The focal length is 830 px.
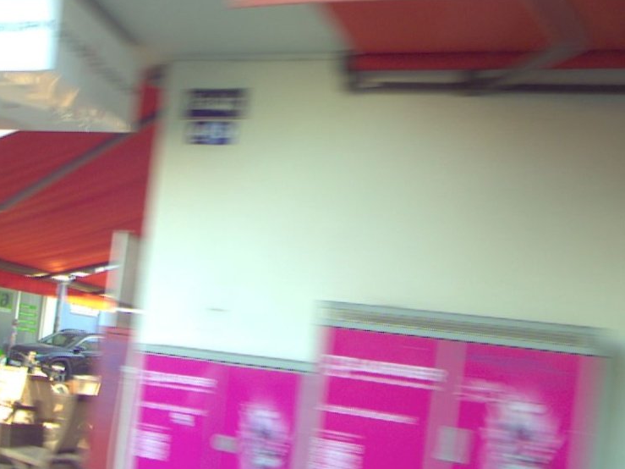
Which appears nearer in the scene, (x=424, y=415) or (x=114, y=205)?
(x=424, y=415)

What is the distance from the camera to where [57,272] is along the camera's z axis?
35.5 ft

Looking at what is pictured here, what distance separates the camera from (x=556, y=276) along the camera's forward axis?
5135 millimetres

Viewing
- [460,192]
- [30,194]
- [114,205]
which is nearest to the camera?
[460,192]

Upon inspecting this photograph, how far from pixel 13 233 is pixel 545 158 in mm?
5424

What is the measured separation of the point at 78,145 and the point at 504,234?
3.43 m

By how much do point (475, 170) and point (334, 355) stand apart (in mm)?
1389

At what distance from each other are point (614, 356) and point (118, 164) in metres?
4.29

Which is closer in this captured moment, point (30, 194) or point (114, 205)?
point (30, 194)

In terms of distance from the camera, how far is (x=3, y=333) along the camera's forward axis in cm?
2588

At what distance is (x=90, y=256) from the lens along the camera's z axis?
10.00 m

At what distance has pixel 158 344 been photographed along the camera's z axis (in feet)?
18.1

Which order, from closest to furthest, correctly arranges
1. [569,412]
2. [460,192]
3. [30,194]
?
[569,412] → [460,192] → [30,194]

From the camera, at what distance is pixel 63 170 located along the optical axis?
671 centimetres

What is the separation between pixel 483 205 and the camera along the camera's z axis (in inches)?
208

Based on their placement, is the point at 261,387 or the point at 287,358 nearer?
the point at 261,387

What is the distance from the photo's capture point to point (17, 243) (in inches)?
348

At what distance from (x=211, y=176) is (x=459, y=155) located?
1528 mm

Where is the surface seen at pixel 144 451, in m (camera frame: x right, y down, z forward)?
(-1.02, 1.29, 5.02)

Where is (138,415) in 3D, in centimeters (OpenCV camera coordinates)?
(-107, 108, 505)

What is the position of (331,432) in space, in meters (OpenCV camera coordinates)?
(0.10, 1.05, 4.69)

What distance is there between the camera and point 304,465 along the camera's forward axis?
15.6 ft

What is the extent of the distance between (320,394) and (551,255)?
152 centimetres
